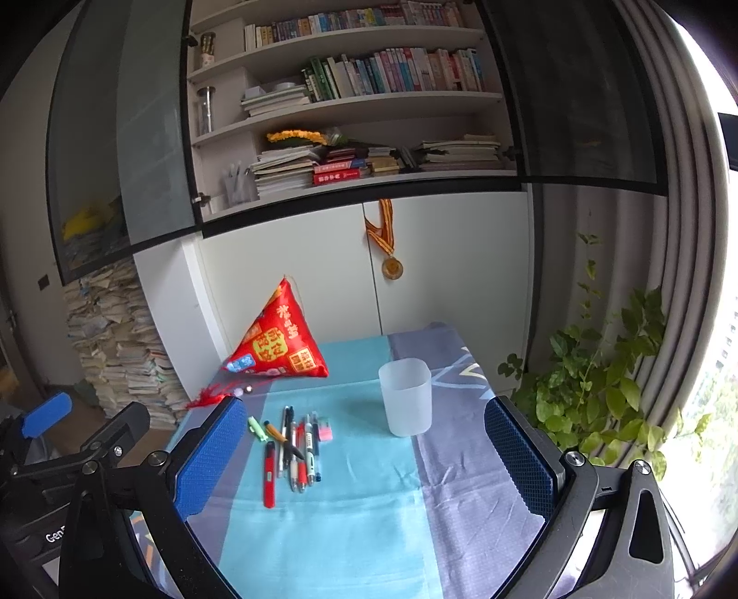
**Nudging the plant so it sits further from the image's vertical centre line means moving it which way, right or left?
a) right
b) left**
a

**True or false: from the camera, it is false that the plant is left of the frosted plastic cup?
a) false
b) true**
b

